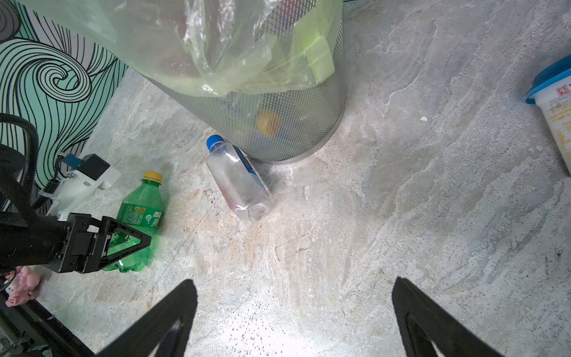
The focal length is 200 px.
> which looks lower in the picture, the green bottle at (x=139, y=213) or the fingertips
the fingertips
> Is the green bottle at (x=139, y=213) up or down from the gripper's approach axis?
down
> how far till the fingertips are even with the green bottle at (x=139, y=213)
21.8 cm
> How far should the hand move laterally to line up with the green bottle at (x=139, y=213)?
left 25.7 cm
